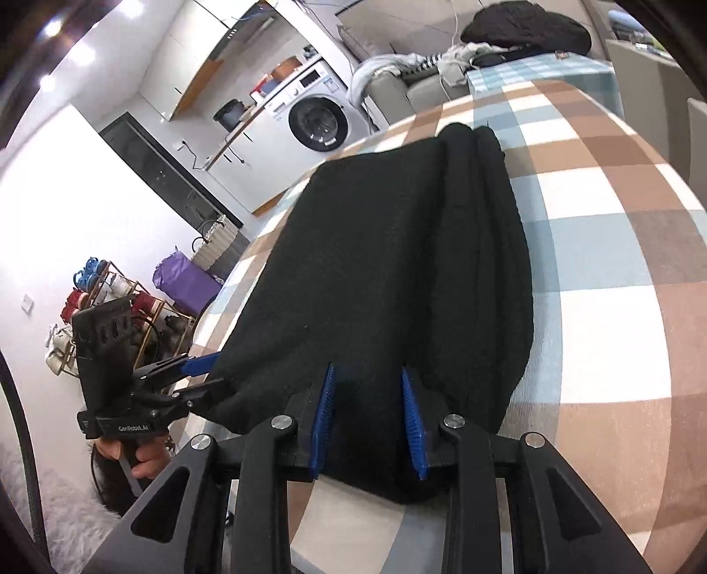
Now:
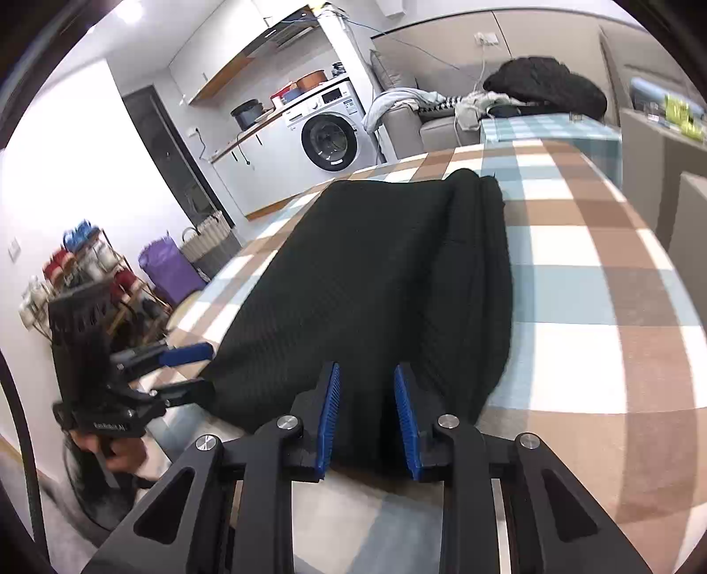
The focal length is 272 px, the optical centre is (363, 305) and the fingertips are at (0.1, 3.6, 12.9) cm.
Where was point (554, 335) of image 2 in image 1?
[582, 305]
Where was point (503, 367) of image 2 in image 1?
[528, 352]
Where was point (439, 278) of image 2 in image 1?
[443, 252]
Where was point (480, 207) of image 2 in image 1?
[477, 162]
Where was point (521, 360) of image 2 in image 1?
[547, 341]
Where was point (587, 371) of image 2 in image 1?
[623, 347]
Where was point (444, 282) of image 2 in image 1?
[448, 259]
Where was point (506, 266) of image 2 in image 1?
[517, 225]
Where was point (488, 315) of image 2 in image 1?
[503, 292]
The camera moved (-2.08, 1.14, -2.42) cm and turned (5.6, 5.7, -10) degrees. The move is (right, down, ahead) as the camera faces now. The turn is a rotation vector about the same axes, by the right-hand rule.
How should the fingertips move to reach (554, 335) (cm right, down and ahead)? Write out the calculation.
Match in image 1: (582, 305)
Lens distortion: large, but it has little effect on this depth
Corrected for the turn = (582, 305) rotated by (-5.6, -5.7, 10) degrees = (537, 364)
Shift in y = 364 − 335 = 29 px
Pixels from centre = 364 − 305 = 59 px
Depth = (focal length × move down − pixels from centre × move ahead) ÷ shift = (272 × 1.14 − 59 × (-2.42)) ÷ 29 = (310.08 − (-142.78)) ÷ 29 = 452.86 ÷ 29 = 15.6 cm
Right of the camera ≈ 13.5 cm
Down from the camera ≈ 2.1 cm
From the fingertips = (right, down, depth) − fingertips = (13.5, 2.1, 15.6) − (0.1, 3.6, 12.9) = (13.4, -1.5, 2.7) cm
Would closing now pinch that exact spot? no
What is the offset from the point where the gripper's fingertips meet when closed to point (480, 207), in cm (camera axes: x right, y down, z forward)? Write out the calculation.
Match in image 1: (477, 162)
Lens distortion: too large to triangulate
Depth by eye ≈ 24.0 cm
Right of the camera ≈ 11.6 cm
Down from the camera ≈ -9.8 cm
From the fingertips = (right, down, depth) − fingertips = (11.6, -9.8, 24.0) − (0.1, 3.6, 12.9) = (11.5, -13.4, 11.1) cm
Would closing now pinch that exact spot? no
